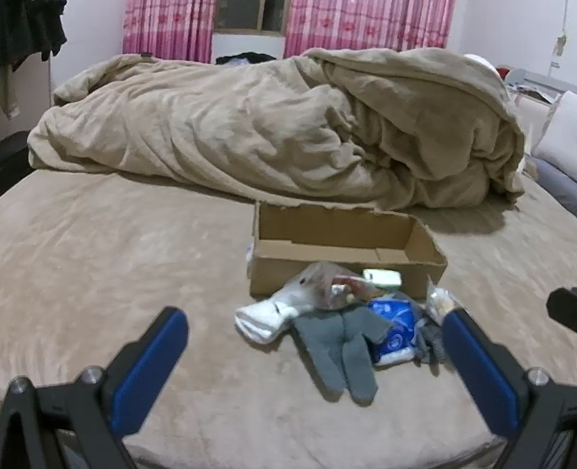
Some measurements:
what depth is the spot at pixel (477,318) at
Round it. 37 cm.
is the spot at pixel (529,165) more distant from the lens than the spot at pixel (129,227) Yes.
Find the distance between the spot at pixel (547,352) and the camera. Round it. 31 cm.
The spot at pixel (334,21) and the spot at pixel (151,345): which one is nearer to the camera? The spot at pixel (151,345).
